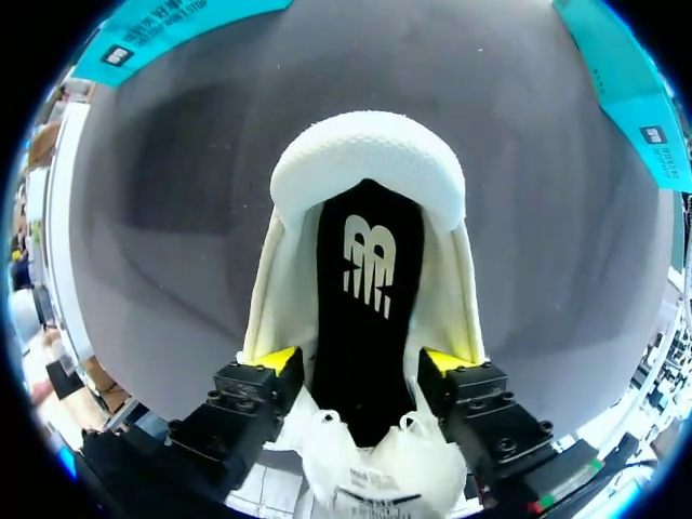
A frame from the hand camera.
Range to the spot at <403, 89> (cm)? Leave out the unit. 13.6
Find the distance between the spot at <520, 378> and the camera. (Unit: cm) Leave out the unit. 19.7
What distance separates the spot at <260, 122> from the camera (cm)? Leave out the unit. 14.3
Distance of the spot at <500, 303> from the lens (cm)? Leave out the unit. 17.4
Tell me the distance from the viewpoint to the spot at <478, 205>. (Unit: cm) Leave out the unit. 15.6
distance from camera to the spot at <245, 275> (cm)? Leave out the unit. 17.2
